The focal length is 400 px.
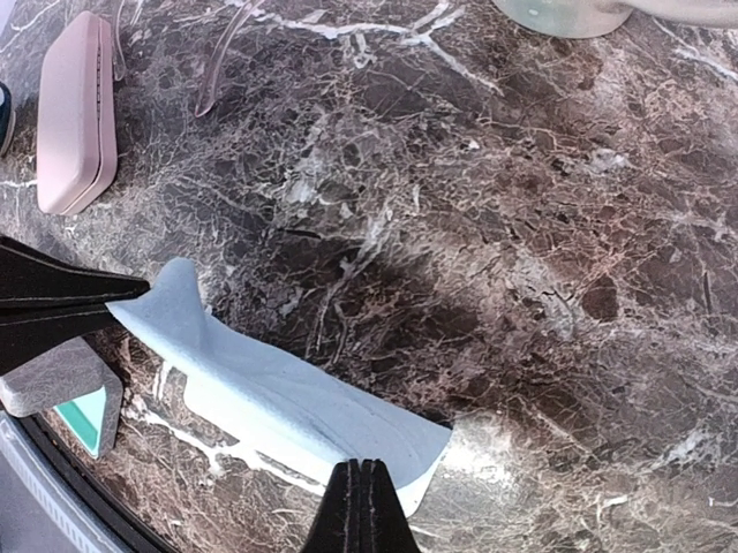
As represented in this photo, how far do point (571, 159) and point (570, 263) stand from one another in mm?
41

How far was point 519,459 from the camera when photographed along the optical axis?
0.141 metres

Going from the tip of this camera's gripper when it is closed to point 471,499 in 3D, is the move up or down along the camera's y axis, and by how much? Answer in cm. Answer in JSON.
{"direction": "down", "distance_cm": 4.3}

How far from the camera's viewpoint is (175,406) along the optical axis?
0.656ft

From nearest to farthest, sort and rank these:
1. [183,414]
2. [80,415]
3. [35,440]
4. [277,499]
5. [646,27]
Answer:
[646,27] → [277,499] → [183,414] → [80,415] → [35,440]

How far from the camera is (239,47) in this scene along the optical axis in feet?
0.620

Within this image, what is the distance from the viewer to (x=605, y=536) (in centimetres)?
12.5

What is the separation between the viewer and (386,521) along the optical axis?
65mm

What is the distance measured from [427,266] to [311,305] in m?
0.053

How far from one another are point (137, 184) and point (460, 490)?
24.0cm

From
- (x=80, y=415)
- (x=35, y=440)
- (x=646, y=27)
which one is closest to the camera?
(x=646, y=27)

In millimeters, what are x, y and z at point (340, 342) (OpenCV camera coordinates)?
(-8, 28, 167)

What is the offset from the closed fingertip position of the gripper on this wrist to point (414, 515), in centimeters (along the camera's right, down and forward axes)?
(2.5, 5.5, 6.1)

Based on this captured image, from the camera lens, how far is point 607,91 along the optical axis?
5.07 inches

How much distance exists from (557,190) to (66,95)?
0.305 m

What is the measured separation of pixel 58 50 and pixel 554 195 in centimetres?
36.1

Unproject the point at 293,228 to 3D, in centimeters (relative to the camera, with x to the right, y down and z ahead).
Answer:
(-2.9, -2.2, 17.5)

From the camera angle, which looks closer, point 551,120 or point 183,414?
point 551,120

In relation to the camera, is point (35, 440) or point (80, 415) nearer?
point (80, 415)

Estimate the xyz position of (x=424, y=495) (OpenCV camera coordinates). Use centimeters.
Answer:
(2.9, 9.6, 15.3)

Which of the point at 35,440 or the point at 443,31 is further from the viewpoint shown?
the point at 35,440

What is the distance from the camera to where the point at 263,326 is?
0.589 feet

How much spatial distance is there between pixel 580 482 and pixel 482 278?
0.097m

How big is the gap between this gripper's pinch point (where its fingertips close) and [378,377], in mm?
69

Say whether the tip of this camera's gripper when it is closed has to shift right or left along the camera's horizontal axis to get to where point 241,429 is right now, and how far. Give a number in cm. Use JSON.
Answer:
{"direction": "left", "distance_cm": 6.0}

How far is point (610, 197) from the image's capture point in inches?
5.13

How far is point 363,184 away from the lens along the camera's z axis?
0.538 ft
